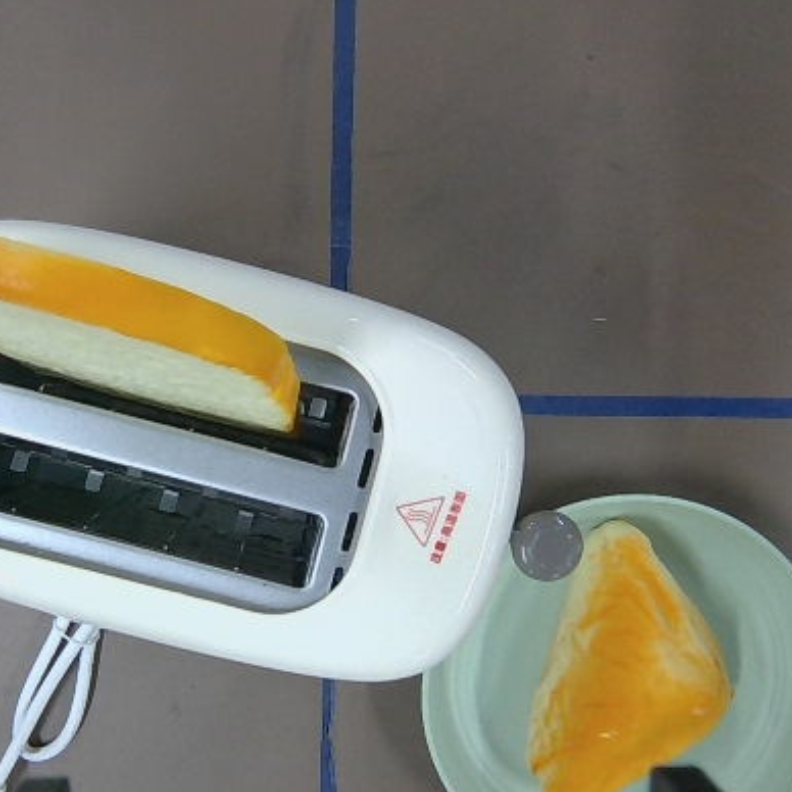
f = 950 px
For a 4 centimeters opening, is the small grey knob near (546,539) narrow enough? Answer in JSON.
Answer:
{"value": true}
